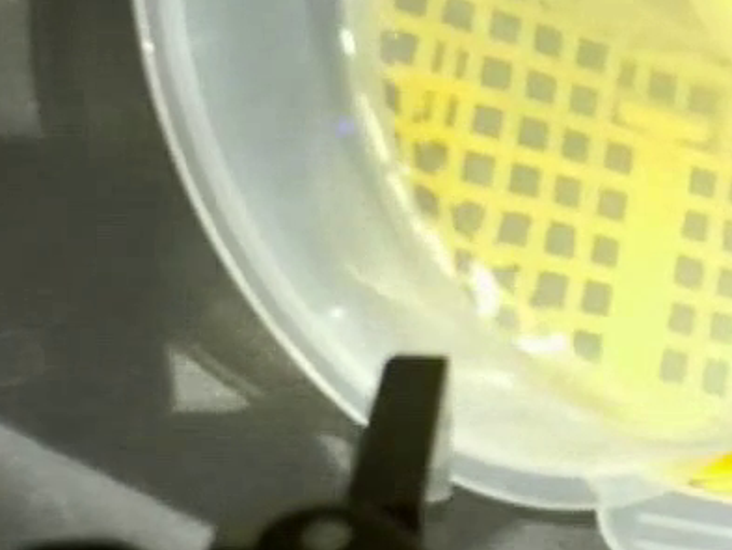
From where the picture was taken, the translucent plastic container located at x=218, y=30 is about 206mm away.
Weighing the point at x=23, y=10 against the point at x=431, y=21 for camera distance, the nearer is the point at x=431, y=21.
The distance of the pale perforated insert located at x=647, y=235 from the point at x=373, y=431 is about 98mm.
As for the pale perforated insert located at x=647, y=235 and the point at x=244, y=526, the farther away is the point at x=244, y=526.
